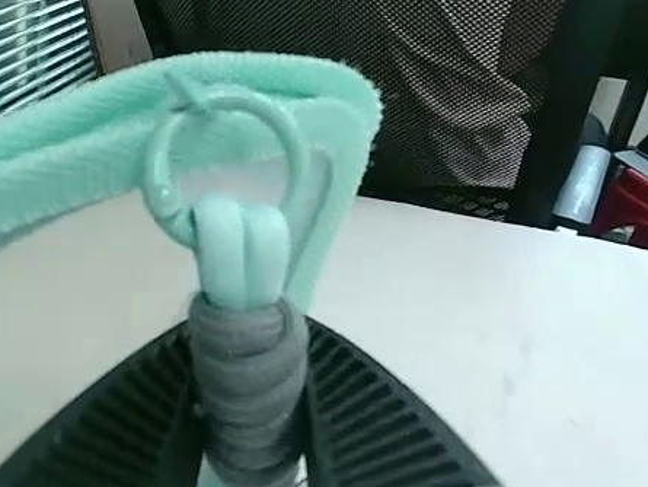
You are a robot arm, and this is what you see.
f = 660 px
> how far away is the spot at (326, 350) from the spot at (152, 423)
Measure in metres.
0.036 m
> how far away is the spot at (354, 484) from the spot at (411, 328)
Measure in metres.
0.284 m
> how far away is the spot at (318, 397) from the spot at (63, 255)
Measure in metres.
0.318 m
